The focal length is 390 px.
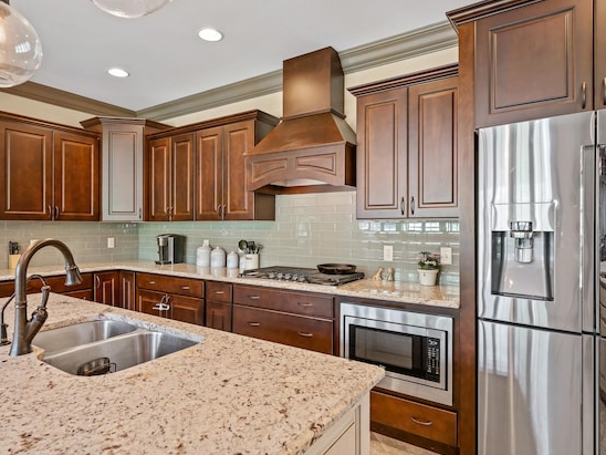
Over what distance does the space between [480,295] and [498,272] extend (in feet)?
0.50

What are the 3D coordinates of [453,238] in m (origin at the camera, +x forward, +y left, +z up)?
(2.79, -1.08, -0.08)

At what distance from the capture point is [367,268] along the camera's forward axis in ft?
10.4

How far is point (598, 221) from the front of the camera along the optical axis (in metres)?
1.76

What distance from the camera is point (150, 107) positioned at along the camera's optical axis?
15.5 feet

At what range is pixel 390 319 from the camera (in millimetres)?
2432

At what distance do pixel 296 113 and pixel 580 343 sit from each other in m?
2.48

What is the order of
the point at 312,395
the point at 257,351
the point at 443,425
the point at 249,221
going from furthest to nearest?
the point at 249,221 → the point at 443,425 → the point at 257,351 → the point at 312,395

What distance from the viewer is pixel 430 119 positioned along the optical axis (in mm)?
2528

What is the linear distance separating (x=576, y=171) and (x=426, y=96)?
3.44 ft

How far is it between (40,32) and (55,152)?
4.27ft

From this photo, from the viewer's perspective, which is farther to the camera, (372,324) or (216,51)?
(216,51)

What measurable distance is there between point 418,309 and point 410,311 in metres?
0.05

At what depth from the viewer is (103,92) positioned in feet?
13.5

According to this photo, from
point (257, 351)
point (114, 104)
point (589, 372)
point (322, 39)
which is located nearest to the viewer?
point (257, 351)

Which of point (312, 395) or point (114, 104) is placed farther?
point (114, 104)

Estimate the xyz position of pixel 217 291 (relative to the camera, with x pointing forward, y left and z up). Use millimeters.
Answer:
(3268, 728, -544)

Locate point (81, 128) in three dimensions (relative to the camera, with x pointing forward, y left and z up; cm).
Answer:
(402, 233, 104)

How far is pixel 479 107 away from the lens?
2118 mm

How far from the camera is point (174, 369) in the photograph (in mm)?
1123

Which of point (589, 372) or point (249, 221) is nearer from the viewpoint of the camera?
point (589, 372)

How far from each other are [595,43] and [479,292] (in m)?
1.30

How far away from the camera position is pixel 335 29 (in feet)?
9.36
